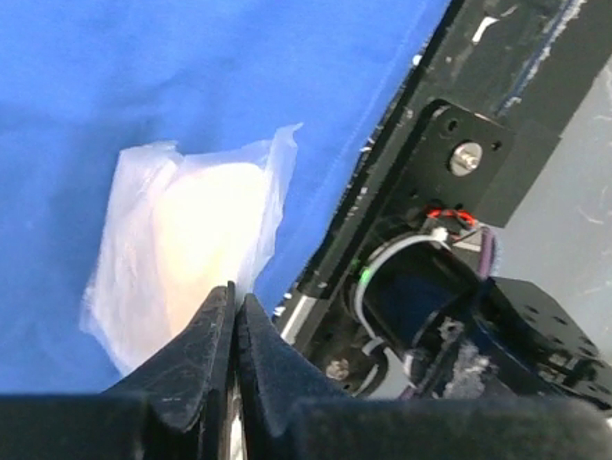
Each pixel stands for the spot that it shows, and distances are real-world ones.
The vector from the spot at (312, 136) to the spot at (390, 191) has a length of 78 millimeters.
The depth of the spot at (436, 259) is 285 millimeters.
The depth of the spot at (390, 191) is 307 millimeters.
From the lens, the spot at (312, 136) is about 245 millimeters away.
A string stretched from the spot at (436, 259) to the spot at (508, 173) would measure 93 millimeters.
